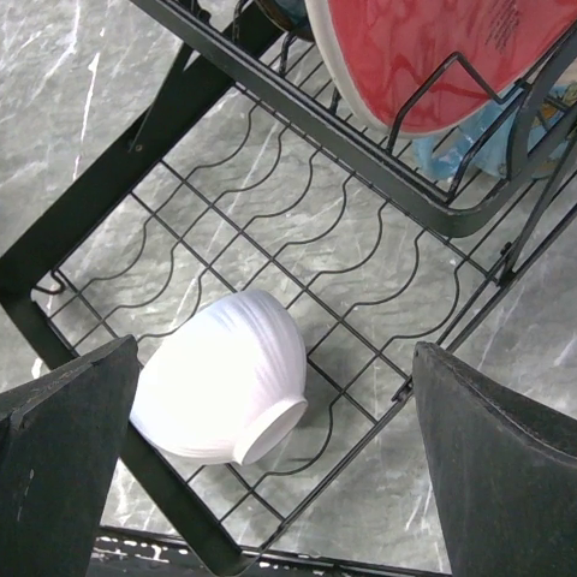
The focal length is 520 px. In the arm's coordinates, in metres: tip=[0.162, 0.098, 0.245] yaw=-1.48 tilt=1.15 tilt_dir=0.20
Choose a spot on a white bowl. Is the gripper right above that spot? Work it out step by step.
White bowl: at (220, 403)
Where the gripper would land: (372, 398)
Error right in the image ≈ -0.069 m
Error up in the image ≈ -0.007 m
Image right, in the arm's axes = (cos(yaw), sin(yaw)) = (cos(-1.48), sin(-1.48)) = (0.091, -0.996)
Image up, in the arm's axes = (-sin(yaw), cos(yaw)) = (0.996, 0.091)
Move = error right × image right + error up × image up = -0.069 × (0.091, -0.996) + (-0.007) × (0.996, 0.091) = (-0.013, 0.068) m
New position = tip + move = (0.162, 0.098) + (-0.013, 0.068) = (0.149, 0.166) m
Length of the move = √((-0.013)² + 0.068²) = 0.069 m
Lined up (within 0.02 m)? 0.069 ≥ 0.02, so no
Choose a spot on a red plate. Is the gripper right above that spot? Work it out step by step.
Red plate: at (386, 39)
Where the gripper would land: (372, 398)
Error right in the image ≈ 0.040 m
Error up in the image ≈ 0.062 m
Image right, in the arm's axes = (cos(yaw), sin(yaw)) = (cos(-1.48), sin(-1.48)) = (0.091, -0.996)
Image up, in the arm's axes = (-sin(yaw), cos(yaw)) = (0.996, 0.091)
Move = error right × image right + error up × image up = 0.040 × (0.091, -0.996) + 0.062 × (0.996, 0.091) = (0.065, -0.034) m
New position = tip + move = (0.162, 0.098) + (0.065, -0.034) = (0.227, 0.064) m
Length of the move = √(0.065² + (-0.034)²) = 0.073 m
Lined up (within 0.02 m)? 0.073 ≥ 0.02, so no
